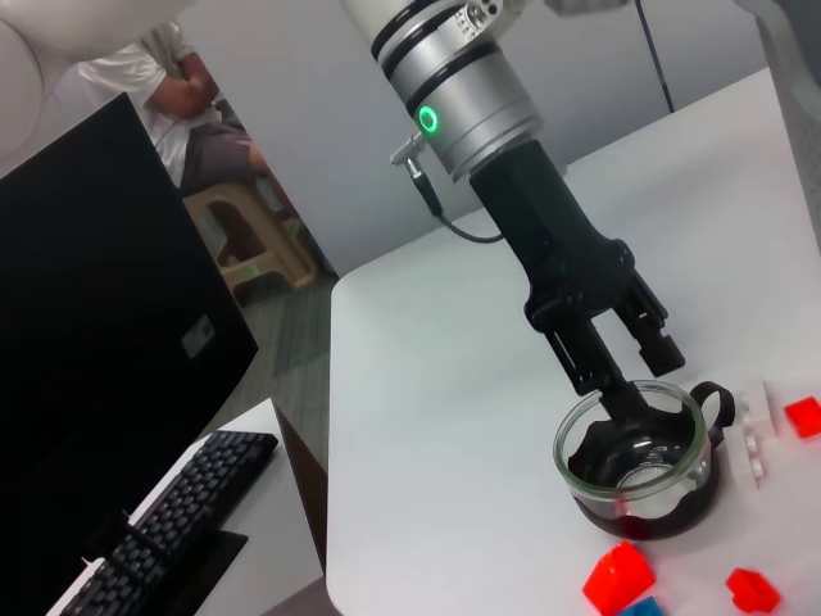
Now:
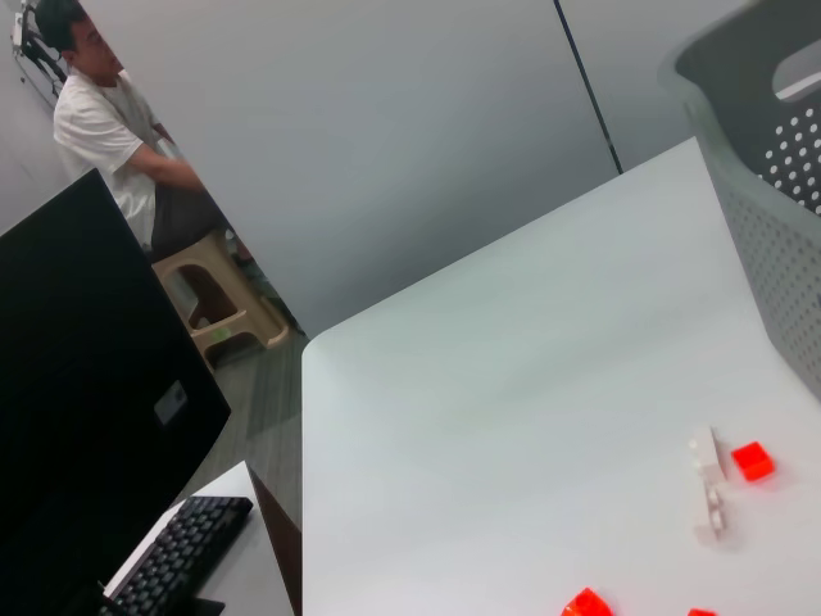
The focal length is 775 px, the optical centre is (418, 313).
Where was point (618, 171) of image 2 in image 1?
[669, 110]
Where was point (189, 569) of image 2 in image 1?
[213, 501]
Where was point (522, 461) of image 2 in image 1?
[557, 408]
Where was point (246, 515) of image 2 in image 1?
[271, 451]
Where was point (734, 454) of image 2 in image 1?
[787, 410]
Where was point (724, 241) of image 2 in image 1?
[782, 186]
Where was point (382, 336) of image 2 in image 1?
[414, 277]
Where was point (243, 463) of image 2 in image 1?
[268, 400]
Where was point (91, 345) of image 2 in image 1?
[119, 275]
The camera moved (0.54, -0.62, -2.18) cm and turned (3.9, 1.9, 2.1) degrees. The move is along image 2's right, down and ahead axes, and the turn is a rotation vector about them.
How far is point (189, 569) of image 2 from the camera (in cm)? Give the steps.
Same point in image 1: (213, 501)
Lens distortion: small
With the camera's turn undone = (213, 501) rotated by (-3.9, -1.9, -2.1) degrees = (189, 568)
Shift in y = 568 - 569 = -1 px, too small to triangulate
Estimated depth ≈ 87.6 cm
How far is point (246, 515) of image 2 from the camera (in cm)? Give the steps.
Same point in image 1: (271, 451)
Lens distortion: small
With the camera's turn undone = (271, 451) rotated by (-3.9, -1.9, -2.1) degrees = (248, 513)
Shift in x = 248 - 246 = 2 px, too small to triangulate
Estimated depth ≈ 94.7 cm
